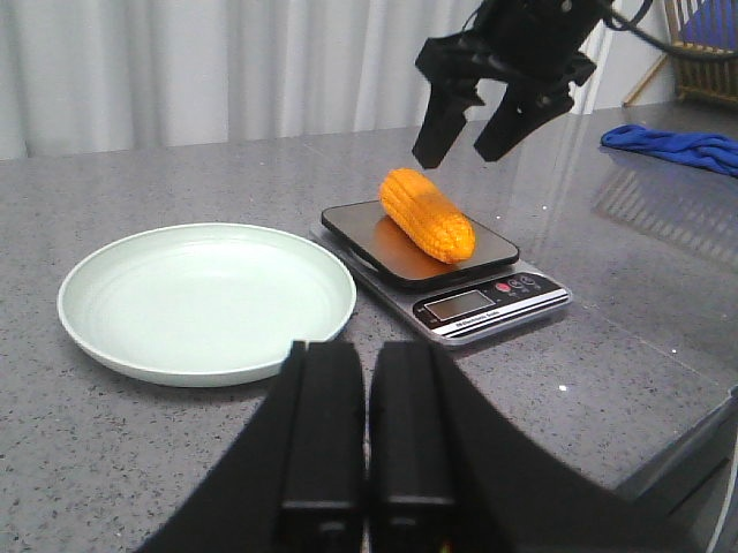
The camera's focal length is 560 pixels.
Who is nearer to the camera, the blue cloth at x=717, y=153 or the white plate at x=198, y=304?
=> white plate
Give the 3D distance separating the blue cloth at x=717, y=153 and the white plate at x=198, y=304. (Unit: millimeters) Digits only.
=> 841
